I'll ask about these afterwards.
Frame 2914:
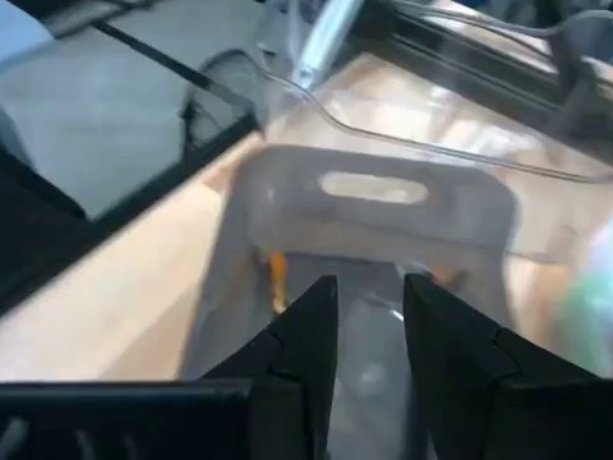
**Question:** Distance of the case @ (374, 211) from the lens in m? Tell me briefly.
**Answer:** The camera depth at the case @ (374, 211) is 0.241 m.

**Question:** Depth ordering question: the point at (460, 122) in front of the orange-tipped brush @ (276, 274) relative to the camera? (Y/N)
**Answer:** N.

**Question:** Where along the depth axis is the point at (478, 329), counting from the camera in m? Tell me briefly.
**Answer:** The point at (478, 329) sits 0.072 m from the camera.

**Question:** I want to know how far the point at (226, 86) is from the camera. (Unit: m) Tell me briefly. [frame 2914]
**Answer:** The camera depth at the point at (226, 86) is 0.975 m.

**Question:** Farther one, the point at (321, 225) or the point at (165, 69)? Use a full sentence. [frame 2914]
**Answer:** Looking at the point at (321, 225) and the point at (165, 69), the one further back is the point at (165, 69).

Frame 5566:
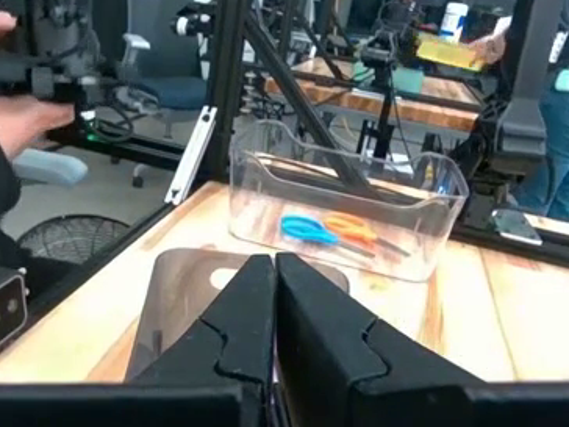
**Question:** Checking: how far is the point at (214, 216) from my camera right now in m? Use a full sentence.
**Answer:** The photo places the point at (214, 216) at a depth of 0.626 m.

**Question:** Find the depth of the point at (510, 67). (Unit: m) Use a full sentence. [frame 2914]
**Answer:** The point at (510, 67) lies at roughly 0.365 m from the camera.

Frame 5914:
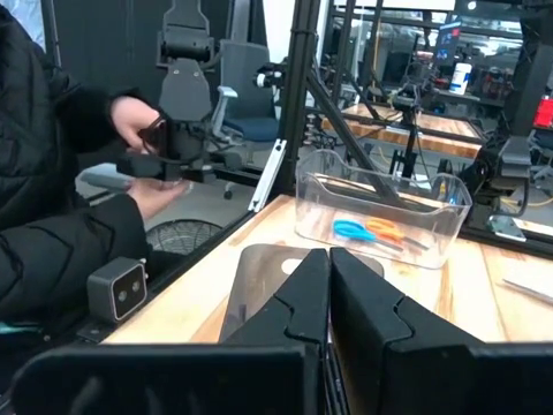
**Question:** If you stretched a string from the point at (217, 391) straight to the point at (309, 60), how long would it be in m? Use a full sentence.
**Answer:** Going straight from the point at (217, 391) to the point at (309, 60) covers 0.676 m.

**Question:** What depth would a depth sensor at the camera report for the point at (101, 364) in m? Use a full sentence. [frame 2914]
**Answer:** Measured from the camera, the point at (101, 364) is 0.221 m away.

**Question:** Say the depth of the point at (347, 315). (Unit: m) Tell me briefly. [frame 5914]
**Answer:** The depth of the point at (347, 315) is 0.082 m.

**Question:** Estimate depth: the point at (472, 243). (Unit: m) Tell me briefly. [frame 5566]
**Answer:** The point at (472, 243) sits 0.691 m from the camera.

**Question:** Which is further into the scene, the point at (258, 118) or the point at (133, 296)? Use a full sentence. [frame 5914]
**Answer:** Between the point at (258, 118) and the point at (133, 296), the object deeper in the scene is the point at (258, 118).

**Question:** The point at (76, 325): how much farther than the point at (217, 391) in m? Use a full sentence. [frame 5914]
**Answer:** Behind the point at (217, 391), at a greater camera distance, sits the point at (76, 325), by 0.339 m.

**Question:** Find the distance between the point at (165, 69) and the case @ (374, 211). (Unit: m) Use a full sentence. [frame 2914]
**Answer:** The case @ (374, 211) lies at a distance from the point at (165, 69) of about 1.759 m.

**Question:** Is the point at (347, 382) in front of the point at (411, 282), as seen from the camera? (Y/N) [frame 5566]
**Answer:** Y.

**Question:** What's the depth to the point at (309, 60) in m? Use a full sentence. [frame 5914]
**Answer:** The point at (309, 60) has a depth from the camera of 0.651 m.

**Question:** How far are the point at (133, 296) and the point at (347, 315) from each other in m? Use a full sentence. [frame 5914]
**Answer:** Measured point to point, the point at (133, 296) and the point at (347, 315) are 0.329 m apart.

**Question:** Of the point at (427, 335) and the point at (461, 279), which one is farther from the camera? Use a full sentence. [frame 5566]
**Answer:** Out of the point at (461, 279) and the point at (427, 335), the one further from the camera is the point at (461, 279).

